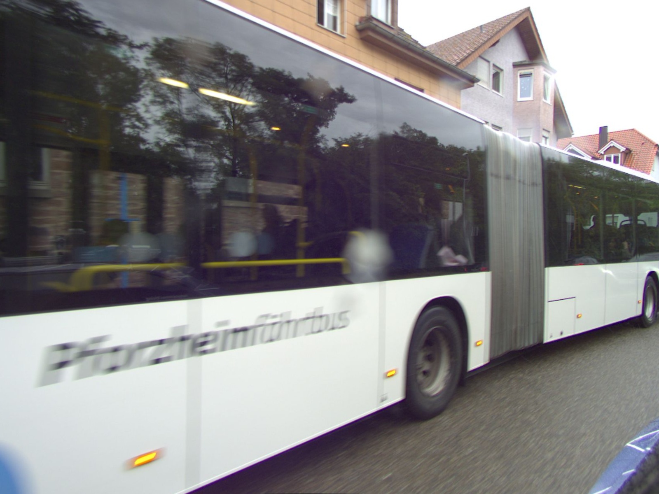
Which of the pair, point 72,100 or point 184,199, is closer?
point 184,199

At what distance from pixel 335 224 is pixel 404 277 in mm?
2606

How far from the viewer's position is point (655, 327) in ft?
25.4

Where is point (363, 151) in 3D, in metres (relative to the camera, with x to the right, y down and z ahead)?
(0.46, -1.25, 5.54)

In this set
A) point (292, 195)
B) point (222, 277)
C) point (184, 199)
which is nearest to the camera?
point (184, 199)

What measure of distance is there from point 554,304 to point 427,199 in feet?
8.78

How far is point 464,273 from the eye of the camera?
386 centimetres

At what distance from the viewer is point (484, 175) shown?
4294 millimetres

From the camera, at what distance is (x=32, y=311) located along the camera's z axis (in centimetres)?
339

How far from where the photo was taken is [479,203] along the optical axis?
4.31m

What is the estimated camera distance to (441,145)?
3.58 metres

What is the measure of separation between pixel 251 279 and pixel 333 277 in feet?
4.83

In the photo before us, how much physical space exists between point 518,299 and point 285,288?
104 inches

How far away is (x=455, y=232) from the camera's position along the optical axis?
14.3 feet

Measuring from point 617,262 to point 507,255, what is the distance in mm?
3256

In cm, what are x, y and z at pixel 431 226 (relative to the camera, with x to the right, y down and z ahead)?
(89, -18, 362)

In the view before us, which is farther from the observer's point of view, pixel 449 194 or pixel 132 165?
pixel 132 165

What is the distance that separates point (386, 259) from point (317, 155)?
2464mm

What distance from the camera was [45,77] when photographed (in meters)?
1.53

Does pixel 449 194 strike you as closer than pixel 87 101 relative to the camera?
No

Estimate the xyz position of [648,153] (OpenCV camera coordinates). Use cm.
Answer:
(2832, -798, 3756)

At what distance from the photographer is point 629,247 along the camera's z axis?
800cm

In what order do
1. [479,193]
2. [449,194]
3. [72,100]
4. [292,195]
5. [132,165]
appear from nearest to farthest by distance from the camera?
[72,100] → [449,194] → [132,165] → [479,193] → [292,195]
